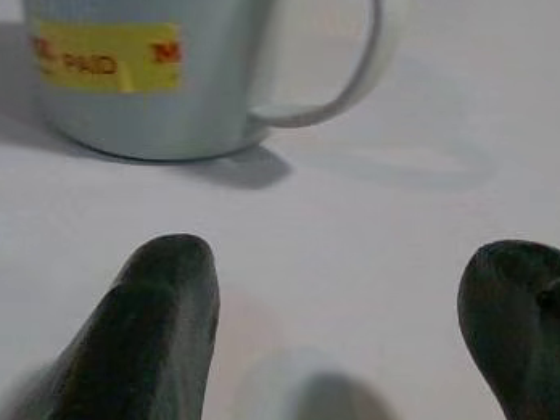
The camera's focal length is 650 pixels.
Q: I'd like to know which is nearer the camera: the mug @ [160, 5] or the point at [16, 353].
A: the point at [16, 353]
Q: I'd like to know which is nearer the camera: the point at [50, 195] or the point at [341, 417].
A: the point at [341, 417]
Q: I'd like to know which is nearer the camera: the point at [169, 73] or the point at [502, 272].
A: the point at [502, 272]
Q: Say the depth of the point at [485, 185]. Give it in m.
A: 0.184 m
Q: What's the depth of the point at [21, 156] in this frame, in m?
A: 0.166 m
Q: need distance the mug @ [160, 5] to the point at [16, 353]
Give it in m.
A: 0.080 m
